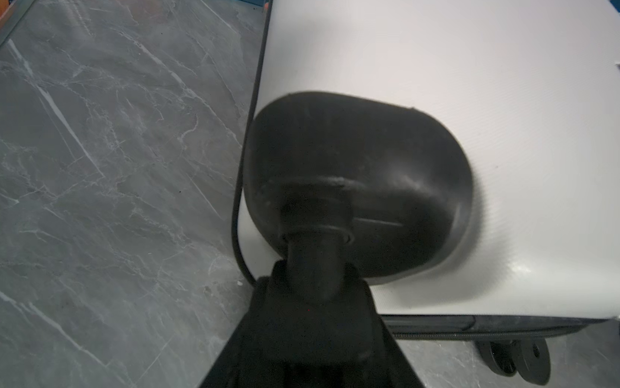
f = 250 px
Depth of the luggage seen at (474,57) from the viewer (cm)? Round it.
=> Around 11 cm.
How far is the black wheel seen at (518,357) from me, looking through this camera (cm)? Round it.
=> Around 25 cm.
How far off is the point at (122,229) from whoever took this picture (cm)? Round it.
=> Around 25 cm.
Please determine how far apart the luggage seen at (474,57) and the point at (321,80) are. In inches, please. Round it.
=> Around 3 in.
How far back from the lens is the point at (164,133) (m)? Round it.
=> Around 0.30 m.
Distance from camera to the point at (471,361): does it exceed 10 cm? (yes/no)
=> Yes.
